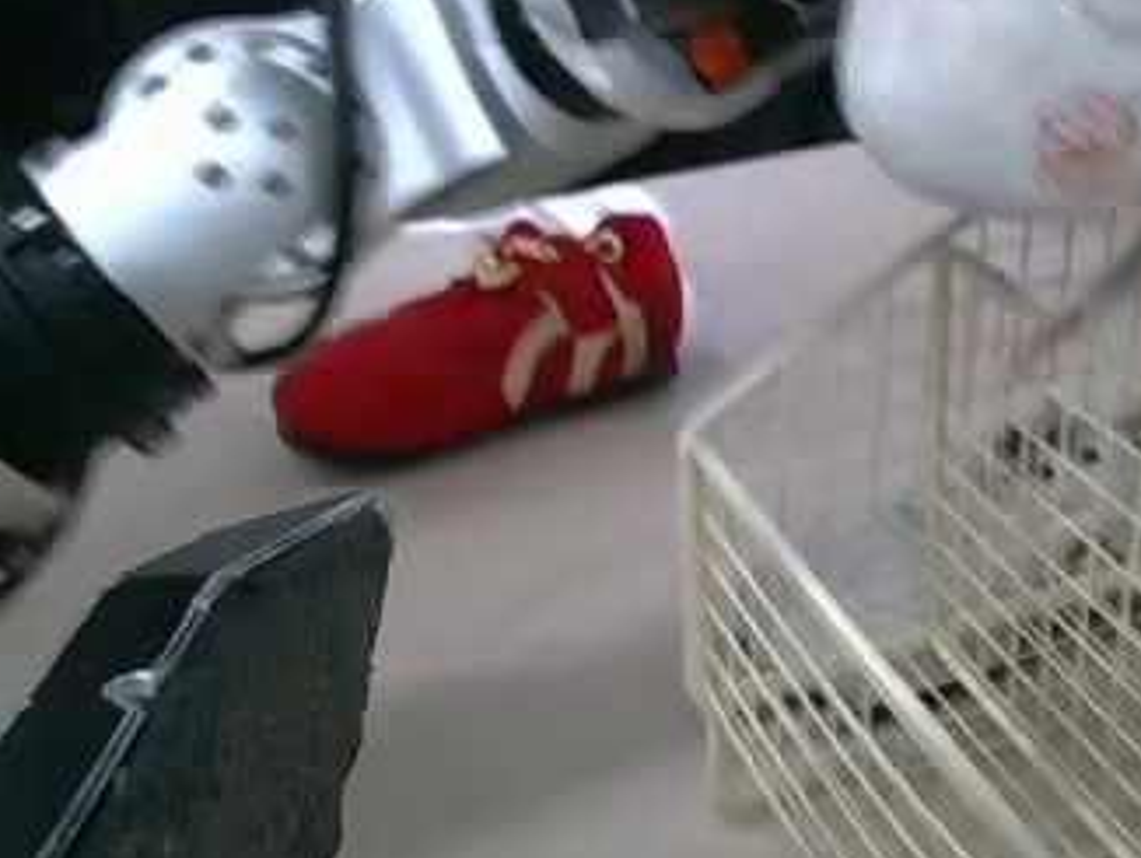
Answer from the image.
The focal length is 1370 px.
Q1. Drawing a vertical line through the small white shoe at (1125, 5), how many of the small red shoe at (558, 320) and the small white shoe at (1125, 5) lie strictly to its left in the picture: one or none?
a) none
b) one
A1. b) one

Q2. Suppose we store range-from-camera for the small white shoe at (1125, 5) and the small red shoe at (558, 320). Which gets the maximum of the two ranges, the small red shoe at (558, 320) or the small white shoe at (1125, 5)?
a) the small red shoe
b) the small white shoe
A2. a) the small red shoe

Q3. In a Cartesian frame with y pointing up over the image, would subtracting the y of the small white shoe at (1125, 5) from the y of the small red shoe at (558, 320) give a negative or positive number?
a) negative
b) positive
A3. a) negative

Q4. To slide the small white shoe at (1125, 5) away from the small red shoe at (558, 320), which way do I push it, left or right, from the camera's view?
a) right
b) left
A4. a) right

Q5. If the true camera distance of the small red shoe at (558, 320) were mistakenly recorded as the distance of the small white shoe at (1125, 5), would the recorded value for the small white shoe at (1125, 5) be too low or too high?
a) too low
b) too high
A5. b) too high

